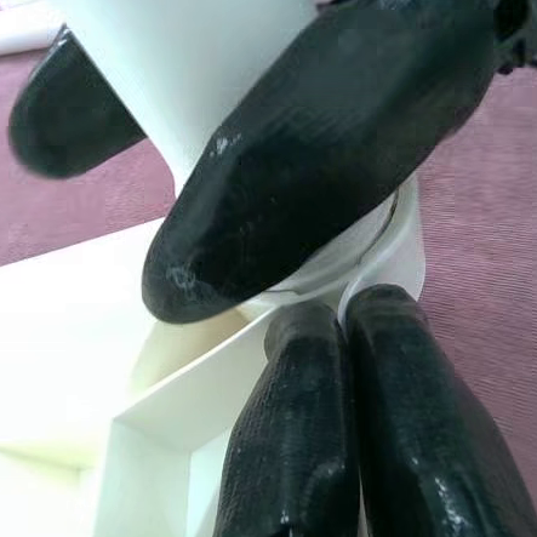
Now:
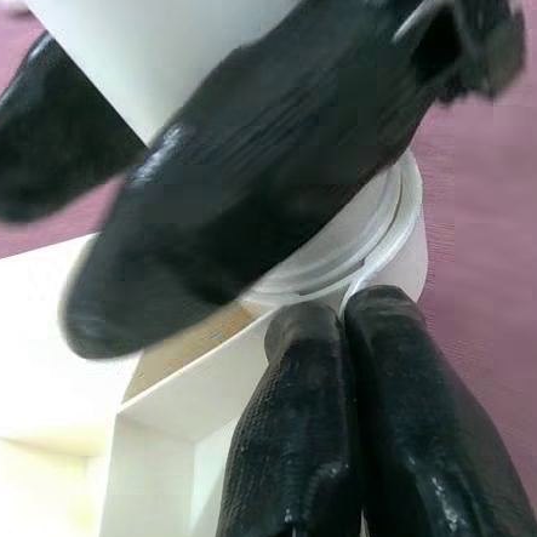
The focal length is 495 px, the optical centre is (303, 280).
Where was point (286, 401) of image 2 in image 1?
on the gripper
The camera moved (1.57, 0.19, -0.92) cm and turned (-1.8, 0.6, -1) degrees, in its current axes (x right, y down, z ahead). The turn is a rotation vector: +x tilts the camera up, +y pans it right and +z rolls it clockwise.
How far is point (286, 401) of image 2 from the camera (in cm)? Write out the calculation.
Same point in image 1: it moves with the camera, so can't triangulate
Depth ≈ 6.2 cm
